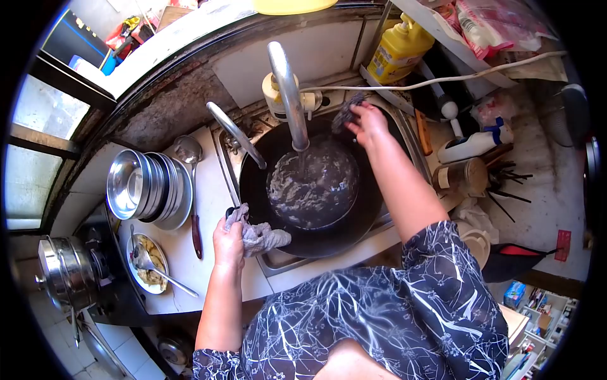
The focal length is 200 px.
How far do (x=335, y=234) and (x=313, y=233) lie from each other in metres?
0.058

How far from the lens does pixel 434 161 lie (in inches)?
18.63

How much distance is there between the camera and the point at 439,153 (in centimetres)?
46.8

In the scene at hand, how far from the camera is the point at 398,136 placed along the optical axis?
0.504m

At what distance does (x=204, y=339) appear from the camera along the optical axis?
241mm

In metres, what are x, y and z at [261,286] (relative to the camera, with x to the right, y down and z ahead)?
(-0.110, 0.264, 0.469)

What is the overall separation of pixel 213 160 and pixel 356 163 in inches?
15.39

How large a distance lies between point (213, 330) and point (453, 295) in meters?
0.364

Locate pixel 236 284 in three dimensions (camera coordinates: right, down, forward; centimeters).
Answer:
(-12.3, 17.9, 31.5)

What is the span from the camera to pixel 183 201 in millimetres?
428

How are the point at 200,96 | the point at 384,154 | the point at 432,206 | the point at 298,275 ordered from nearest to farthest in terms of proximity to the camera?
the point at 432,206
the point at 384,154
the point at 200,96
the point at 298,275

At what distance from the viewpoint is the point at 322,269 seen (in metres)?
0.461

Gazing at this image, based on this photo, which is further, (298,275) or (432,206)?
(298,275)

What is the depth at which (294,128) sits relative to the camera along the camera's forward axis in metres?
0.196

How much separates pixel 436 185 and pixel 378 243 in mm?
238

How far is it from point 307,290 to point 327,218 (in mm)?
240

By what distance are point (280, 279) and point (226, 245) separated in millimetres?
215

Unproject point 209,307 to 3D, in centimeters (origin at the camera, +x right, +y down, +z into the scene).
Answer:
(-16.7, 21.5, 27.2)

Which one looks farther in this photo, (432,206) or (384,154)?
(384,154)

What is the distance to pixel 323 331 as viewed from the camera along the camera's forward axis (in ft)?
0.679

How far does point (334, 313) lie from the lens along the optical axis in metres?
0.226

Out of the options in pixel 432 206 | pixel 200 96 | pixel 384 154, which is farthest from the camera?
pixel 200 96
